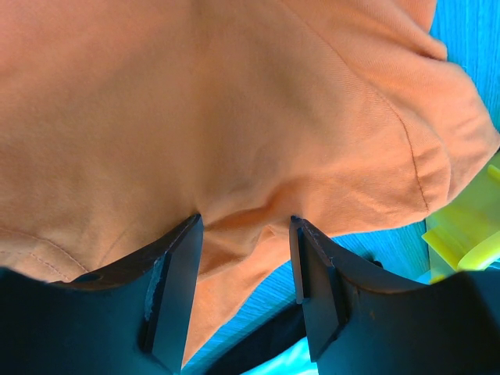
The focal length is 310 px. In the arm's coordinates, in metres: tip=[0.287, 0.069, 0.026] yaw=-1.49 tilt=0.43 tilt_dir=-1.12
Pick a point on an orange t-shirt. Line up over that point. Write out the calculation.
Orange t-shirt: at (234, 101)
Going straight down, the gripper lands at: (243, 219)
Error right in the picture ≈ 0.000 m
Error up in the picture ≈ 0.058 m
Picture right, in the arm's axes = (cos(yaw), sin(yaw)) = (cos(-1.49), sin(-1.49)) = (0.081, -0.997)
Picture up, in the arm's axes = (-sin(yaw), cos(yaw)) = (0.997, 0.081)
Move = error right · picture right + error up · picture up = 0.000 · (0.081, -0.997) + 0.058 · (0.997, 0.081) = (0.058, 0.005) m
Target = tip + move = (0.287, 0.069) + (0.058, 0.005) = (0.345, 0.074) m
Distance to move = √(0.058² + 0.005²) = 0.058 m
Lined up already (within 0.02 m)? 0.058 ≥ 0.02, so no
